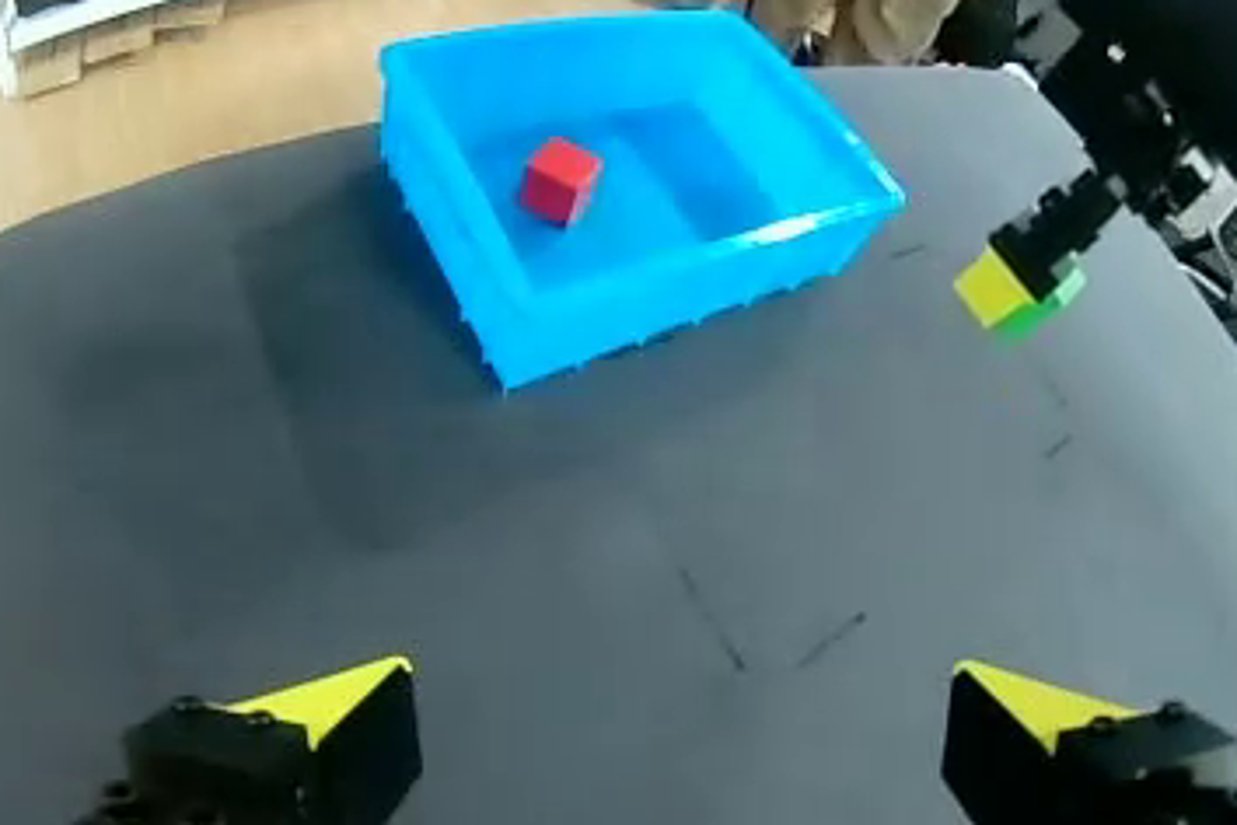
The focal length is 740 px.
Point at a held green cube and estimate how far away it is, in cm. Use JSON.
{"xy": [1015, 319], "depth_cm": 24.2}
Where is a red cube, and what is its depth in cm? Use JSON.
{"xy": [560, 180], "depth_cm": 33.9}
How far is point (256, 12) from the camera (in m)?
1.311
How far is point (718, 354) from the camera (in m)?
0.362
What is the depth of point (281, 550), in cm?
24.7
